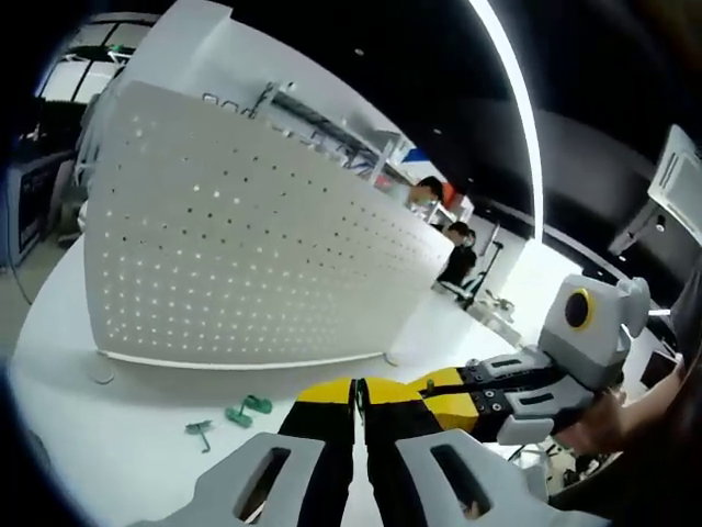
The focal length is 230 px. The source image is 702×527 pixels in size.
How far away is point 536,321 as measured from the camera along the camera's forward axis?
3.824 meters

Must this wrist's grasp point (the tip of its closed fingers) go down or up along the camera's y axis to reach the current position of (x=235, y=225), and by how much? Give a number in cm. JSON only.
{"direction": "up", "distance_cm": 10.1}

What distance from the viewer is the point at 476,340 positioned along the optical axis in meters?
1.215

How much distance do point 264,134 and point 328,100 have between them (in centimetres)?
288.2

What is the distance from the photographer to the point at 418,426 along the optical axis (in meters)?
0.060

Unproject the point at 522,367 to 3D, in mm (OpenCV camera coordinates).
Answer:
(115, 68, 119)

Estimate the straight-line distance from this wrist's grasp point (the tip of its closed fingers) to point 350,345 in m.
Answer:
0.420

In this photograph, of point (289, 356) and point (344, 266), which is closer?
point (344, 266)

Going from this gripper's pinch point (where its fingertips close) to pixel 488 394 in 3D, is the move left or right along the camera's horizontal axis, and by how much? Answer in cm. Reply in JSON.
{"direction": "right", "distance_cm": 7.7}

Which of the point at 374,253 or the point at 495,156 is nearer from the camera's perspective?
the point at 374,253

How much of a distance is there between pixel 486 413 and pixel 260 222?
288mm

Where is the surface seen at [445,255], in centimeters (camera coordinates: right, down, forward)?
(24.3, -3.4, 59.1)

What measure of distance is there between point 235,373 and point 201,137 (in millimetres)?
363

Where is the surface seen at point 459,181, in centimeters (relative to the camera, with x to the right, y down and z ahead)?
(213.0, -176.8, 421.1)

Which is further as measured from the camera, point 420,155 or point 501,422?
point 420,155

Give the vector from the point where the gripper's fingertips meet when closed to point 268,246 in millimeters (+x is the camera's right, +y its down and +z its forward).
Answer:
(-111, -79, 165)

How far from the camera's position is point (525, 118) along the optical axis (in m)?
1.292

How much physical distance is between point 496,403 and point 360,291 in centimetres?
36.1

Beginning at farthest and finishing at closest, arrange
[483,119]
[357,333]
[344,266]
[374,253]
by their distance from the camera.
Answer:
[483,119]
[357,333]
[374,253]
[344,266]

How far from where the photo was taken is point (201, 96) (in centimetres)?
149.4

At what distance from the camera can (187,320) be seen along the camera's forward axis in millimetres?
258

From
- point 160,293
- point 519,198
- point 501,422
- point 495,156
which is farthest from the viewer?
point 519,198

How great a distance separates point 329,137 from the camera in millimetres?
2630

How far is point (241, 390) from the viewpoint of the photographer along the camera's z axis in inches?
12.39

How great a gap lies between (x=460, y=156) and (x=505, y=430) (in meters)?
4.059

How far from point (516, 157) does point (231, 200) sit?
360.9 cm

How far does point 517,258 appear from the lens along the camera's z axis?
4539 mm
